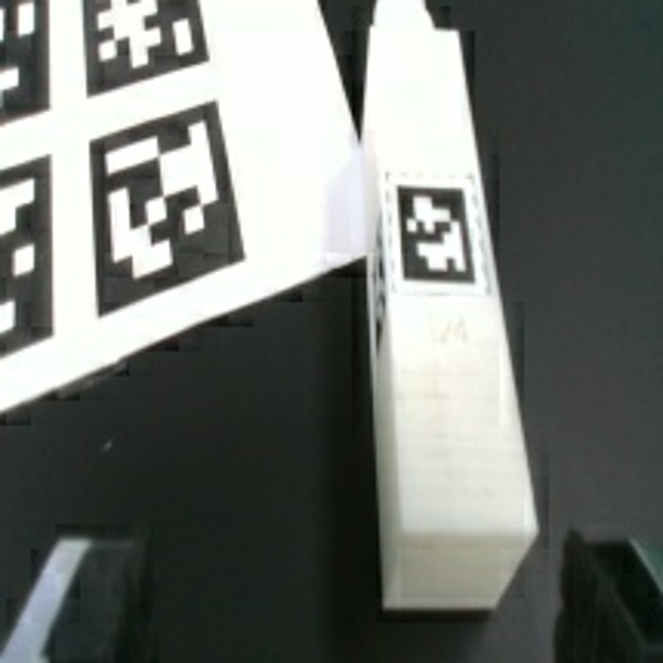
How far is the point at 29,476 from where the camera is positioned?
139mm

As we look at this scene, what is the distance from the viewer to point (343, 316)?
16.2cm

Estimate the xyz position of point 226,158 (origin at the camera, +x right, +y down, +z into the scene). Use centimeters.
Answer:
(-4.0, -3.7, 18.4)

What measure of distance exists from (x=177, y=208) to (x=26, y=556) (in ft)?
0.255

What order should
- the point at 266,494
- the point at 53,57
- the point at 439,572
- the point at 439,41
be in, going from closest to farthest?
the point at 439,572, the point at 266,494, the point at 439,41, the point at 53,57

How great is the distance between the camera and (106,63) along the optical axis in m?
0.199

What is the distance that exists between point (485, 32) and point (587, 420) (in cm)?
11.2

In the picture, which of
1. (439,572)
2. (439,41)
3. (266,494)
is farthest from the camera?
(439,41)

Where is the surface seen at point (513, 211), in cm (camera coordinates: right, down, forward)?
(6.8, -2.5, 18.1)

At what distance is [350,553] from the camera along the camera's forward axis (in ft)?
0.443

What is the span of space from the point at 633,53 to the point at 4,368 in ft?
0.837

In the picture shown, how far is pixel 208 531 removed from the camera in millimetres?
136

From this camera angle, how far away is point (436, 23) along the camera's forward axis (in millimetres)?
217

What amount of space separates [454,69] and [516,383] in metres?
0.061

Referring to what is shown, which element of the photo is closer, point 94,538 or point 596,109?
point 94,538

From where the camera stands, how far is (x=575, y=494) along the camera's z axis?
144 millimetres

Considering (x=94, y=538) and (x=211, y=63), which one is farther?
(x=211, y=63)

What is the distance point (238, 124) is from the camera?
0.190 m

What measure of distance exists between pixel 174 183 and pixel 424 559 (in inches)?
4.70

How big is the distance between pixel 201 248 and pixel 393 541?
0.301 feet

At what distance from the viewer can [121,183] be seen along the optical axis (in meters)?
0.177

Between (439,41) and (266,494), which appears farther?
(439,41)

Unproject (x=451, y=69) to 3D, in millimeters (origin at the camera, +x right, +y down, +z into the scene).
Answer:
(40, -49, 161)
